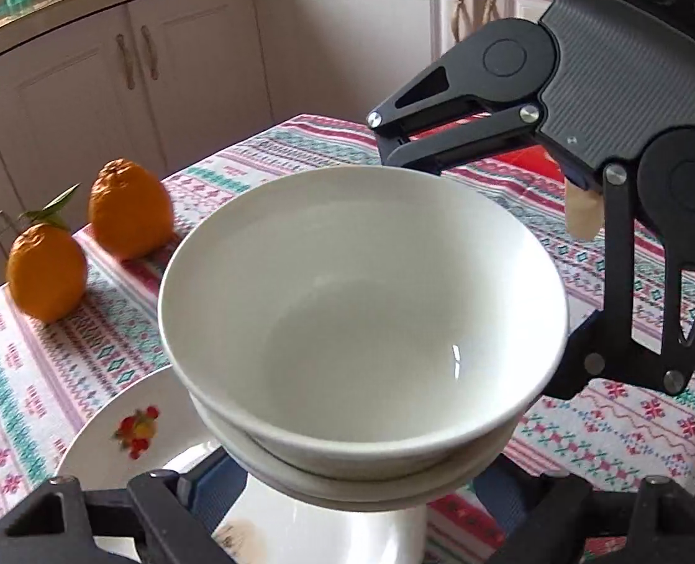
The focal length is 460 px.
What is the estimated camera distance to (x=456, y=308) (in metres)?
0.158

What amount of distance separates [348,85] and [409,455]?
3.785ft

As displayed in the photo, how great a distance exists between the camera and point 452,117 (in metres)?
0.184

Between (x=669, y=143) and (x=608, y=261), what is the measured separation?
48 mm

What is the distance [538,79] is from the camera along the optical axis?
154 mm

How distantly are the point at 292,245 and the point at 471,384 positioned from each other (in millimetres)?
77

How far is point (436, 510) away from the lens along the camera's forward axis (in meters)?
0.209

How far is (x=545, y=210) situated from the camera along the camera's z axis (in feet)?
1.365

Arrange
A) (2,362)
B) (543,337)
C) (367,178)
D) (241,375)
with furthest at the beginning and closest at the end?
1. (2,362)
2. (367,178)
3. (241,375)
4. (543,337)

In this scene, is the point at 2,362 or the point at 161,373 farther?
the point at 2,362

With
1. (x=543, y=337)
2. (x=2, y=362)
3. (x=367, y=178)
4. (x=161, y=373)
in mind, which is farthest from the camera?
(x=2, y=362)

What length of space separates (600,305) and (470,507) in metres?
0.191

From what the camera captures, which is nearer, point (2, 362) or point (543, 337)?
point (543, 337)

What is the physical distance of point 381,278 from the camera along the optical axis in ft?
0.555

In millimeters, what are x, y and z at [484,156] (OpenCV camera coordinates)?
(55, -52, 177)

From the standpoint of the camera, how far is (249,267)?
15.1cm

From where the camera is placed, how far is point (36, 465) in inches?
9.44

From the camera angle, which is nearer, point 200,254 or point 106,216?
point 200,254

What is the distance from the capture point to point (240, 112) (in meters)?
1.244

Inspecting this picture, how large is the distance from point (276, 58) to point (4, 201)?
2.639 ft

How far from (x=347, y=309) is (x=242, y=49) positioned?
122.0cm

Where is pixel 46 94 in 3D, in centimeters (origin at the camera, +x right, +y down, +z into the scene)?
(-63.7, -42.3, 77.8)

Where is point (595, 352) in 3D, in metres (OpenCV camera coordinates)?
(0.081, 0.021, 0.134)
